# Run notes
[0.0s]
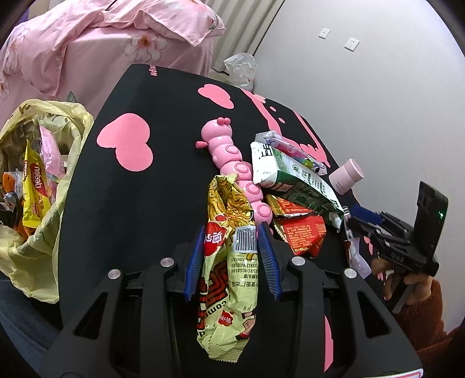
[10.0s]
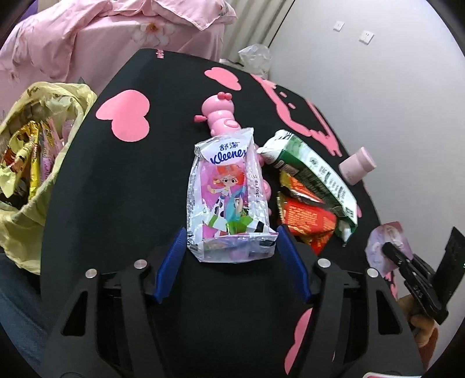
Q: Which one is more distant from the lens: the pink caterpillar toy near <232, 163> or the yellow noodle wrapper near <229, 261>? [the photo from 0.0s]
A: the pink caterpillar toy
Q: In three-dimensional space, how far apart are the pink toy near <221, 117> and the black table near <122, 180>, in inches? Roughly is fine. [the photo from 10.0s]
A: 5 in
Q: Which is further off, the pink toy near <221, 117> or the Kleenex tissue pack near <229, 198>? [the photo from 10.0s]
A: the pink toy
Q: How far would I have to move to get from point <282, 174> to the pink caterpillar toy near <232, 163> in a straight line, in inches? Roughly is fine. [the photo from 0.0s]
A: 2 in
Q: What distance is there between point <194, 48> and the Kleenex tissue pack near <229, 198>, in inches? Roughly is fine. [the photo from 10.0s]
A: 16 in
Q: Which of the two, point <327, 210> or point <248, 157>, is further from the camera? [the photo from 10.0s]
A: point <327, 210>
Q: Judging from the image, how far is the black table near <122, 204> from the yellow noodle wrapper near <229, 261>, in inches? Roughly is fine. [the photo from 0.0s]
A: 4 in
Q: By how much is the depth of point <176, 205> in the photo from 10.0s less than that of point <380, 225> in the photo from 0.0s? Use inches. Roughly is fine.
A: 3 in
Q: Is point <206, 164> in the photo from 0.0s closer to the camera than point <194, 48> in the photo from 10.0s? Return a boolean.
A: true
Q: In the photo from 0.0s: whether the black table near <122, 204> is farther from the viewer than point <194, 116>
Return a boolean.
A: false
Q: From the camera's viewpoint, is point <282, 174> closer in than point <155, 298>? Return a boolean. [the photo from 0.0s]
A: false
